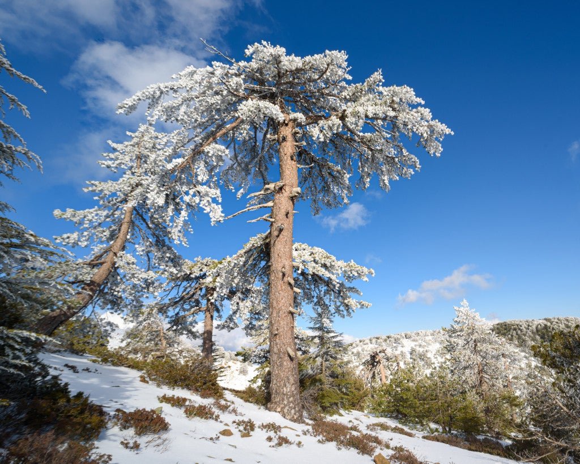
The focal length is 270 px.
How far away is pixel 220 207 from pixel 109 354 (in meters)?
7.20

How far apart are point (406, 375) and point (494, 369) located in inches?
286

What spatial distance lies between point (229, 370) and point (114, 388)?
30.7 metres

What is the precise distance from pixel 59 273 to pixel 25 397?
1.85 meters

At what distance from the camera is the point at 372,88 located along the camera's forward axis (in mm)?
8359

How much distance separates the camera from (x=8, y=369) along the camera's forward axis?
2.73 meters

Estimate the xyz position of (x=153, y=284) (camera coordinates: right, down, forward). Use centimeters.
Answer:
(-661, 252, 1326)

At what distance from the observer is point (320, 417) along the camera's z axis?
866 centimetres

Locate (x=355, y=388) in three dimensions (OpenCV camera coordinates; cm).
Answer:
(411, 976, 1706)

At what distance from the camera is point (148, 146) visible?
544 inches

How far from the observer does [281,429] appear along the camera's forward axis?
20.0 feet

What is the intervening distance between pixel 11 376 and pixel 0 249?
186 centimetres

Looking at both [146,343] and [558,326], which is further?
[558,326]

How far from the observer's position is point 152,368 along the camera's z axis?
858 centimetres

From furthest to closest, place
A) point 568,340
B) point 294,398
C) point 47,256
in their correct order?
1. point 568,340
2. point 294,398
3. point 47,256

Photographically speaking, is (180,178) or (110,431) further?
(180,178)

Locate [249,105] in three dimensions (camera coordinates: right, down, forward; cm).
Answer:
(-109, -339, 735)

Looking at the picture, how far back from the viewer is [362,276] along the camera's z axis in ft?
28.3

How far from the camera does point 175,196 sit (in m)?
10.8

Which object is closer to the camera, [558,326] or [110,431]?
[110,431]

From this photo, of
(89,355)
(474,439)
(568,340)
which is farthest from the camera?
(474,439)

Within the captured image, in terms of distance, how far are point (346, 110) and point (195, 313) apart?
1477 cm

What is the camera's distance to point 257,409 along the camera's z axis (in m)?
7.52
